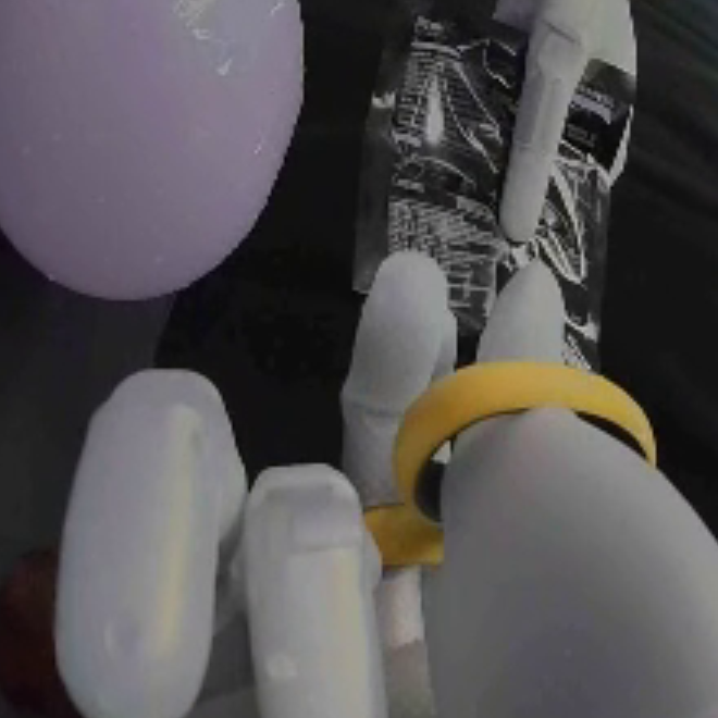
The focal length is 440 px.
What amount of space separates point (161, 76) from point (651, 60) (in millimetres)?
1498

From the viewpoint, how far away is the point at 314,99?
94.0 cm

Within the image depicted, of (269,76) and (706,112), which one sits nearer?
(269,76)

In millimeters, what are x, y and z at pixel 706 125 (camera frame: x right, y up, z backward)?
(1008, 631, -998)

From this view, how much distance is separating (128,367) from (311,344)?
419mm

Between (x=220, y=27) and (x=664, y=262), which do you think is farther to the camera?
(x=664, y=262)

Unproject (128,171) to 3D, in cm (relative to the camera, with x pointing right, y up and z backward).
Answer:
(-8.9, 5.6, -15.7)

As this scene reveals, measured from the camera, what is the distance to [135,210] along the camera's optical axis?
6.69 inches

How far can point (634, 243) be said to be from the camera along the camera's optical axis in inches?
33.50

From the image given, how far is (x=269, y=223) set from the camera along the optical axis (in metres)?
0.836

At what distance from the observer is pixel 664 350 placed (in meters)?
0.771

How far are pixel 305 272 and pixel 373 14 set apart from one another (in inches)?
25.38

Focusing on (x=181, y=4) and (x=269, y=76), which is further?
(x=269, y=76)

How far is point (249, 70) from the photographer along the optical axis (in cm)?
16.8

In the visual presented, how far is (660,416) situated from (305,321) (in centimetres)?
70.3

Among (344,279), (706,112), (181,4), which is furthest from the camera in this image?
(706,112)

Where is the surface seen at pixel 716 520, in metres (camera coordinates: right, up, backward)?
(0.706, -0.255, -0.648)

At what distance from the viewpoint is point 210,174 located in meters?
0.178

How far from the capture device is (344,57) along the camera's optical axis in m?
0.988

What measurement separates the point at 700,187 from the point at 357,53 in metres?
0.940

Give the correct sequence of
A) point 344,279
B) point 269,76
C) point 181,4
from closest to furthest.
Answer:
1. point 181,4
2. point 269,76
3. point 344,279

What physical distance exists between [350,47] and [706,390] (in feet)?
3.453

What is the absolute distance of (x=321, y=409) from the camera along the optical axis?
72.9 centimetres
